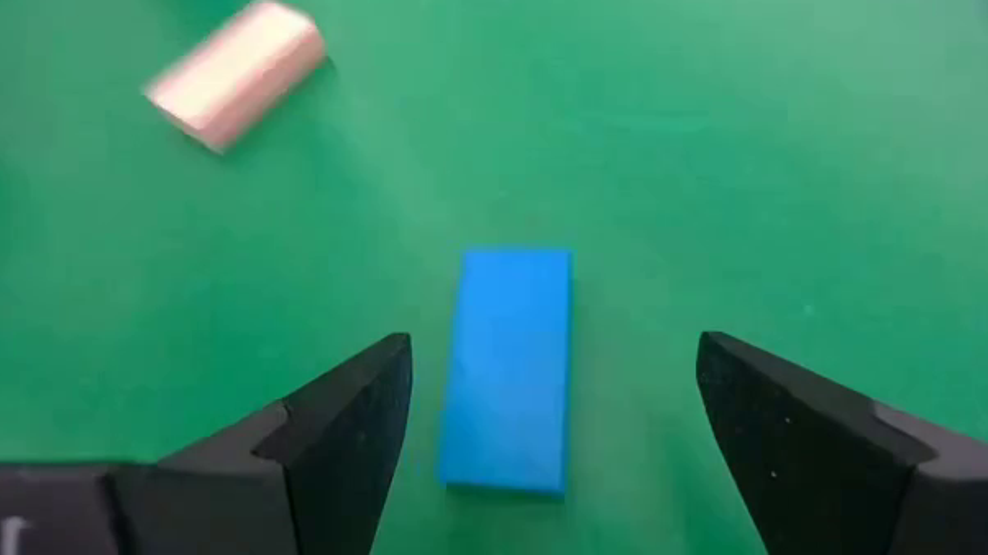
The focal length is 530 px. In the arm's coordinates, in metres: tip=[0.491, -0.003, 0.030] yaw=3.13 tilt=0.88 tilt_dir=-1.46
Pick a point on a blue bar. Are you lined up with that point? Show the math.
Blue bar: pixel (506, 366)
Going straight down, the gripper lands at: (557, 379)
Error right in the picture ≈ -0.012 m
Error up in the picture ≈ 0.004 m
Picture right, in the arm's axes = (cos(yaw), sin(yaw)) = (cos(3.13), sin(3.13)) = (-1.000, 0.012)
Picture up, in the arm's axes = (-sin(yaw), cos(yaw)) = (-0.012, -1.000)
Move = error right × picture right + error up × picture up = -0.012 × (-1.000, 0.012) + 0.004 × (-0.012, -1.000) = (0.012, -0.004) m
Target = tip + move = (0.491, -0.003) + (0.012, -0.004) = (0.503, -0.007) m
Distance to move = √(0.012² + (-0.004)²) = 0.013 m
Lined up (within 0.02 m)? 0.013 < 0.02, so yes
